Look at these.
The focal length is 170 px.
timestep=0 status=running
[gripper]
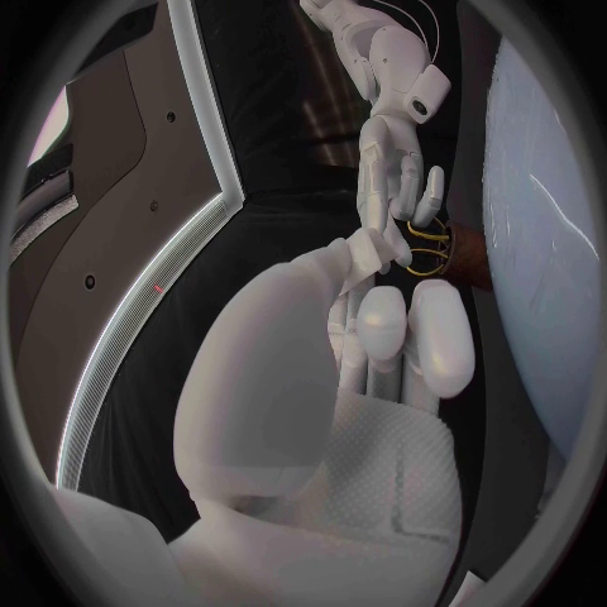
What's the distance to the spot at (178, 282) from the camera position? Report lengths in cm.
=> 114.3cm.
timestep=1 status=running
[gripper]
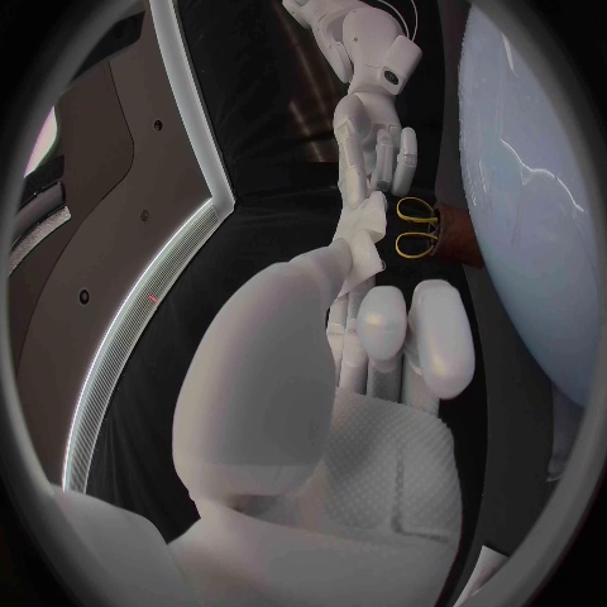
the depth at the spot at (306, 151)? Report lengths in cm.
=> 103.8cm.
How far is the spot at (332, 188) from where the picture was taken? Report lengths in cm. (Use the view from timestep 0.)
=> 115.5cm.
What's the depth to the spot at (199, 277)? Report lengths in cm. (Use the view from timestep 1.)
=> 108.9cm.
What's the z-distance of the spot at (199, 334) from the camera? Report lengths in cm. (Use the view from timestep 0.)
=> 80.9cm.
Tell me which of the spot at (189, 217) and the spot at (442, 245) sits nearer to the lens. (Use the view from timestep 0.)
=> The spot at (442, 245).
